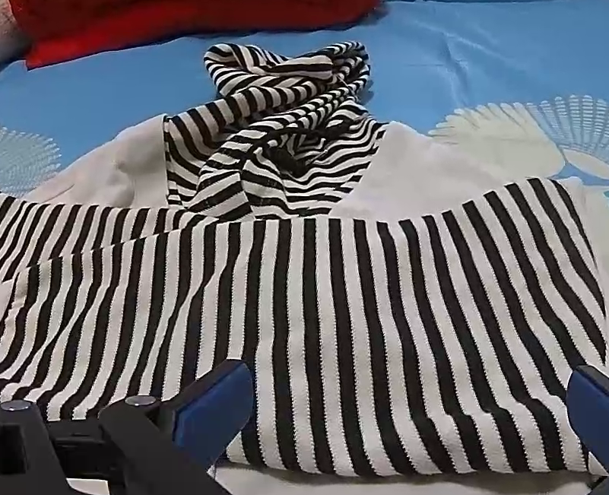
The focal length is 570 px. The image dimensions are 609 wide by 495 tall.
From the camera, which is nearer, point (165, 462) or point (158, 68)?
point (165, 462)

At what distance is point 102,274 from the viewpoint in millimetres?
362

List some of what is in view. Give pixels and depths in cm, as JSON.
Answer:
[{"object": "small black-and-white striped hooded garment", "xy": [294, 306], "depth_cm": 31.5}, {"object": "striped hood", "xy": [279, 124], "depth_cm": 46.3}]

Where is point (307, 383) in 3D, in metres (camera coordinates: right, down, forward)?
(0.000, 0.066, 0.274)

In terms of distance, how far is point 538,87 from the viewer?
1.867 ft

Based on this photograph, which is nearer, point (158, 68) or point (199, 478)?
point (199, 478)

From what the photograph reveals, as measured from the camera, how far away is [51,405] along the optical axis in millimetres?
275

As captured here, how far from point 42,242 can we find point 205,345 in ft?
0.58

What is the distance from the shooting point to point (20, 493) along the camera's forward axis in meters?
0.06

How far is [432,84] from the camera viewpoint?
0.60 metres

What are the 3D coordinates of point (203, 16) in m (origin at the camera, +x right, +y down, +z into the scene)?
(-0.162, -0.342, 0.800)

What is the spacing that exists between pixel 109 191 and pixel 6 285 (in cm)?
12.1

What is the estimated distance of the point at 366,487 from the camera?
0.775ft

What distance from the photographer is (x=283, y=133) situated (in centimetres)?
45.0

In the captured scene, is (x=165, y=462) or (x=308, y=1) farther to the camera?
(x=308, y=1)

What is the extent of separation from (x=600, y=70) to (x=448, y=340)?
507 millimetres

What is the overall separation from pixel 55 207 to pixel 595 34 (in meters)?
0.75

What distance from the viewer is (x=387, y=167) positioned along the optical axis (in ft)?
1.43
